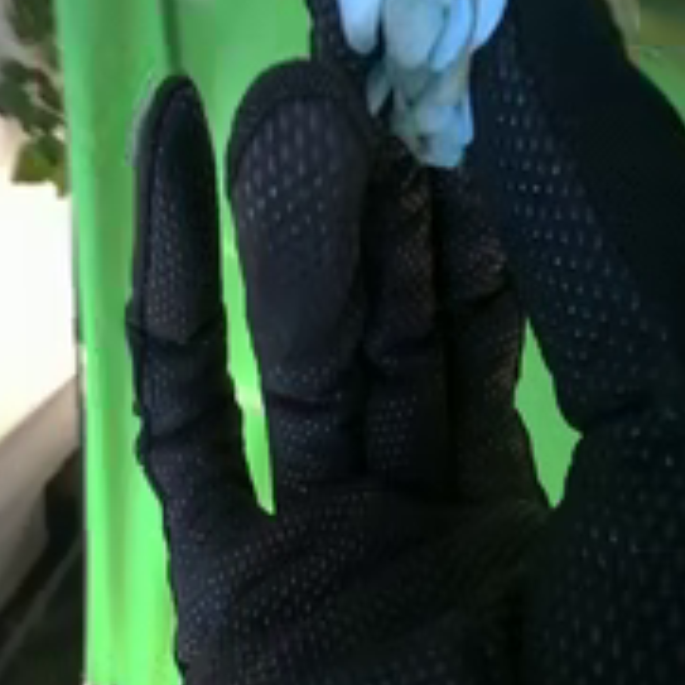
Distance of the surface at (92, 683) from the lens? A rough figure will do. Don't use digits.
four feet
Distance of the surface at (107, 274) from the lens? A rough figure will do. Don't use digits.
three feet
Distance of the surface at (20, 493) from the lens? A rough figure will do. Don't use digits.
eleven feet
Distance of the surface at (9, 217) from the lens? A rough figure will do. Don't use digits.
ten feet
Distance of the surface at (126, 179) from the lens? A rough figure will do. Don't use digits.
three feet
